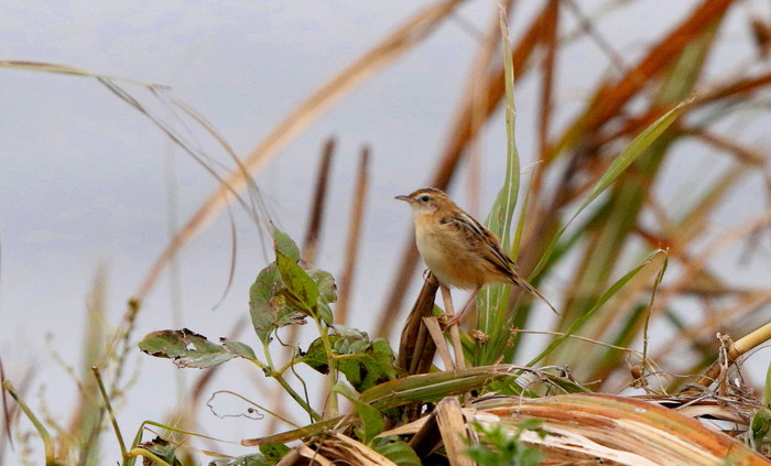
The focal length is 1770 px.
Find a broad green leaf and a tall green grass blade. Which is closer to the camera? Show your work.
Broad green leaf: at (433, 386), depth ~ 80.1 cm
Tall green grass blade: at (503, 203), depth ~ 91.0 cm
Depths: 80.1 < 91.0
Closer to the camera: broad green leaf
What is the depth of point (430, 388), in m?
0.80
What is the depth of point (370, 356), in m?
0.83
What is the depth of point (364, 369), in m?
0.84
